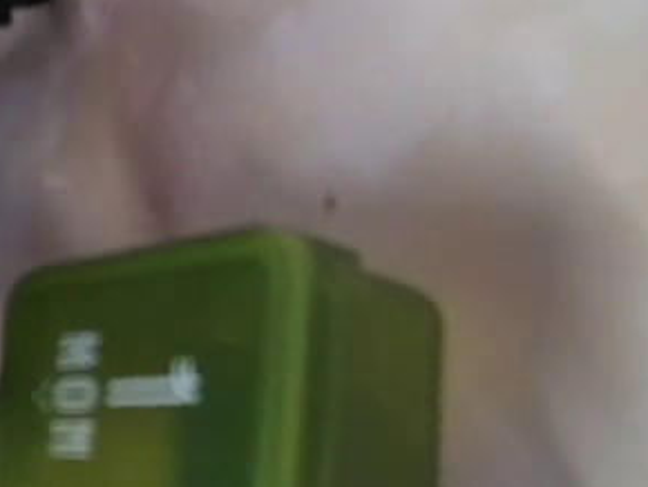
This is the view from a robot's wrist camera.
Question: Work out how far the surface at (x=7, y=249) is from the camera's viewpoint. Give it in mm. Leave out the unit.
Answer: 149

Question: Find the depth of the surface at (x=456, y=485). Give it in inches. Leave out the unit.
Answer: 4.2

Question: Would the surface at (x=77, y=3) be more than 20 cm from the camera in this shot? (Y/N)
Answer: N

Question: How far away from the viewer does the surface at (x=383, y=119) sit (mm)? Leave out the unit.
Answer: 123

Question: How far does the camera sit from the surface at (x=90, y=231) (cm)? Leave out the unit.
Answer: 14.1

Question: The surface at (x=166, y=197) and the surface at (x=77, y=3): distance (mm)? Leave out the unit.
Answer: 37

